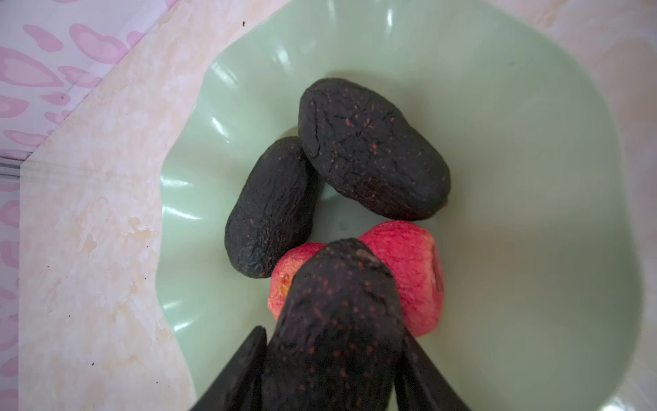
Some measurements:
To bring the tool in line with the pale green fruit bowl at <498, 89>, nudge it right.
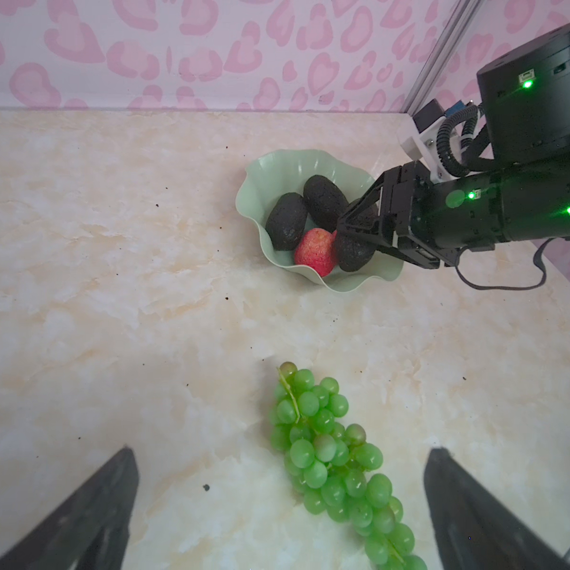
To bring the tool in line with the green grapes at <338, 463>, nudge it right.
